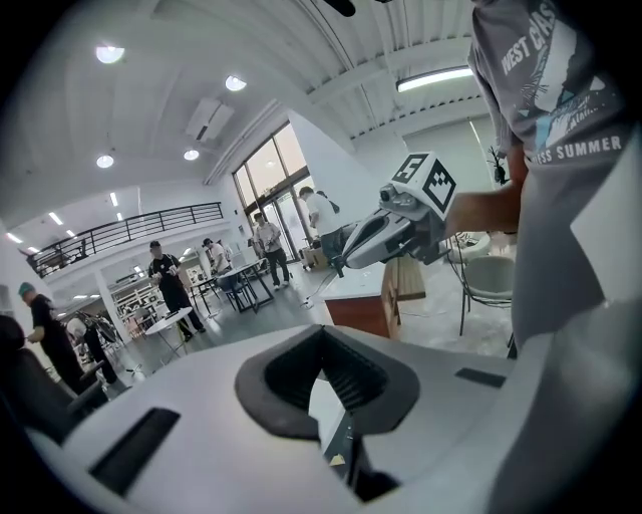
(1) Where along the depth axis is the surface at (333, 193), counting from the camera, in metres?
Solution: 3.63 meters
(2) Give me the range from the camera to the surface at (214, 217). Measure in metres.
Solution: 5.58 meters
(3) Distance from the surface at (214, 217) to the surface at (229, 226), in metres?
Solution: 0.75 meters
